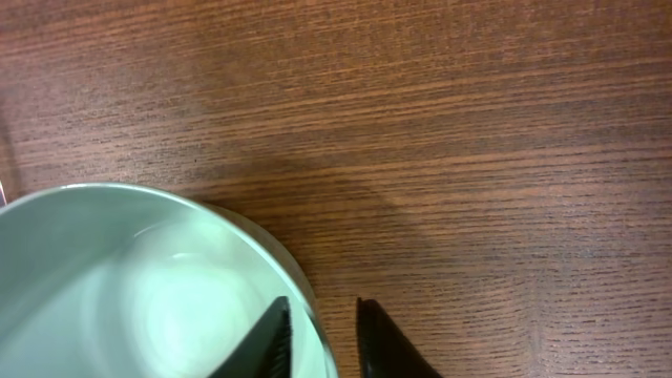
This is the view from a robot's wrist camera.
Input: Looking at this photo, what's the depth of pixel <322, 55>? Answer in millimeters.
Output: 124
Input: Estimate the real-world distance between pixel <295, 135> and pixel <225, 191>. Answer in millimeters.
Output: 35
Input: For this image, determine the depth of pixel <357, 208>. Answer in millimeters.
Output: 127
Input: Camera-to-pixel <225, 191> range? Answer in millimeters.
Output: 131
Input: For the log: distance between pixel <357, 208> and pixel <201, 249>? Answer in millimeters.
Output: 61
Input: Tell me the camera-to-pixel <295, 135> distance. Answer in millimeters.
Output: 127
